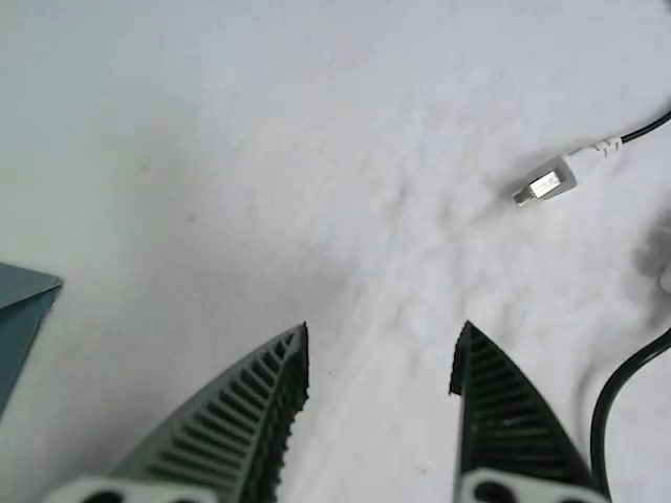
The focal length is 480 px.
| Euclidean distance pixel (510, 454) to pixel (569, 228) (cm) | 11 |
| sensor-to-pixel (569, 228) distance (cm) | 17 |
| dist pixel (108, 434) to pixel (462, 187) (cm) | 15 |
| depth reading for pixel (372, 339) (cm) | 17 |
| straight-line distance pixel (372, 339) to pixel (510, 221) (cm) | 7 |
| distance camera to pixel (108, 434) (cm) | 16 |
